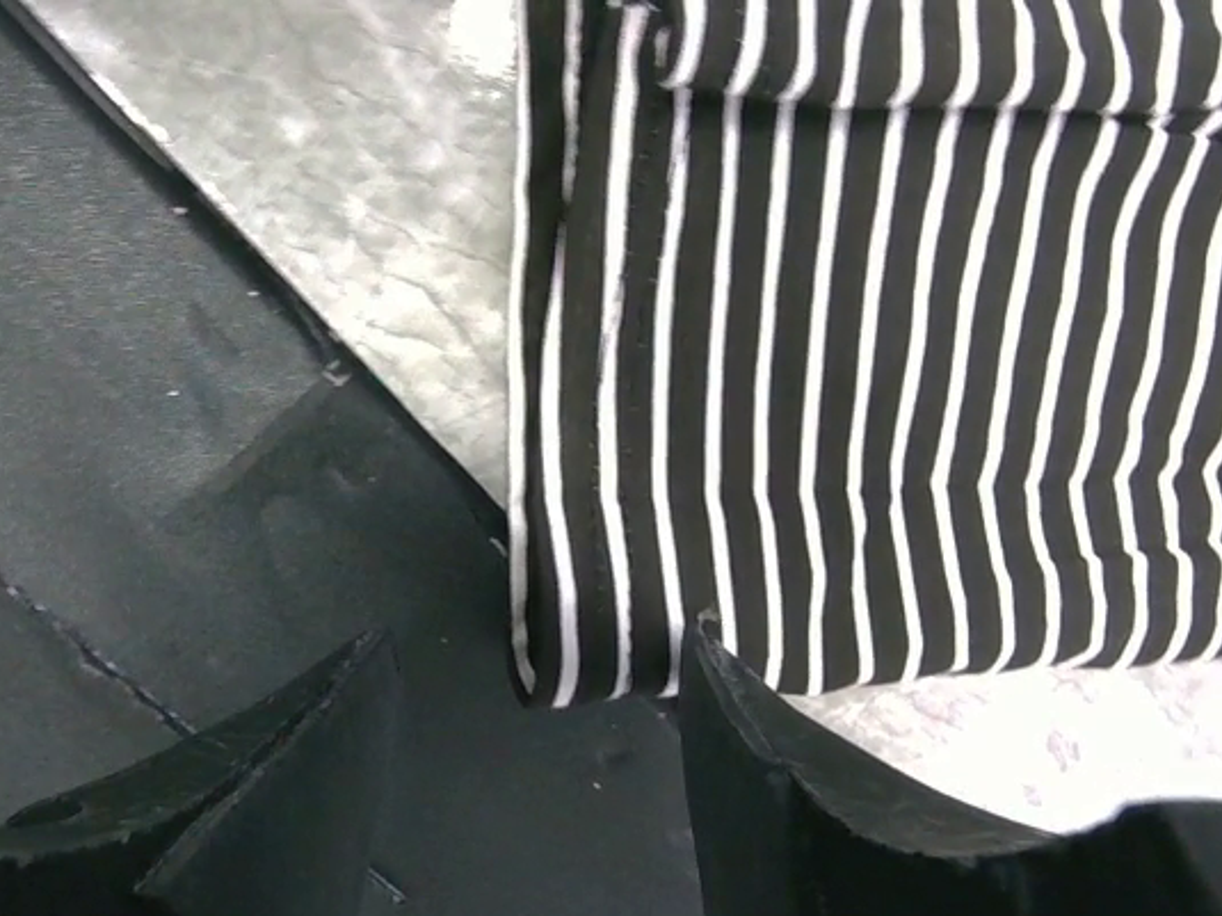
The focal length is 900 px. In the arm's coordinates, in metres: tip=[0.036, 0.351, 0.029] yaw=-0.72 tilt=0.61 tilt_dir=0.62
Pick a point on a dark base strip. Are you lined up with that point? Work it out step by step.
Dark base strip: pixel (46, 343)
Where the gripper would land if lowered vertically: (529, 638)
Offset right in the image: about -0.074 m
Offset up in the image: about 0.051 m
Image right, in the arm's axes = (cos(yaw), sin(yaw)) = (cos(-0.72), sin(-0.72)) = (0.752, -0.659)
Image up, in the arm's axes = (-sin(yaw), cos(yaw)) = (0.659, 0.752)
Move = offset right * image right + offset up * image up = -0.074 * (0.752, -0.659) + 0.051 * (0.659, 0.752) = (-0.022, 0.087) m
Target = tip + move = (0.036, 0.351) + (-0.022, 0.087) = (0.014, 0.438) m
Length of the move = sqrt((-0.022)^2 + 0.087^2) = 0.090 m
Lined up (within 0.02 m)? 0.090 >= 0.02, so no
